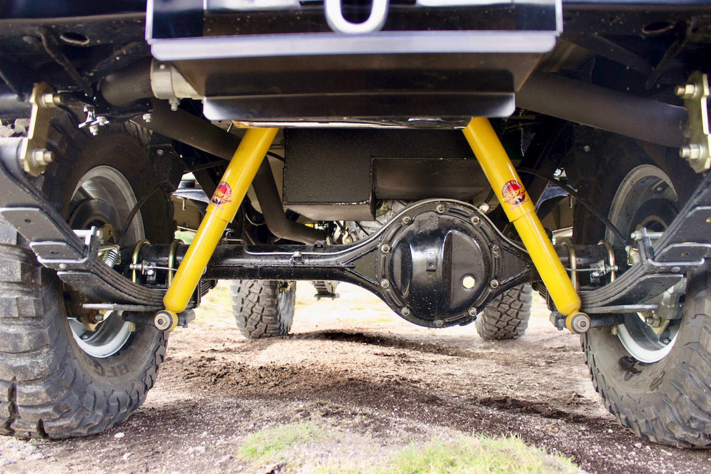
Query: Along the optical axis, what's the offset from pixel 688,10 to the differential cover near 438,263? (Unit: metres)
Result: by 0.45 m
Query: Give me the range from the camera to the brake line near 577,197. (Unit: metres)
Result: 1.30 m.
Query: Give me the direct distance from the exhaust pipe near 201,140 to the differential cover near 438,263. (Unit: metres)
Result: My estimate is 0.64 m.
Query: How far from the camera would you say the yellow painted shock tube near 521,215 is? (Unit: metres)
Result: Somewhere near 1.19 m.
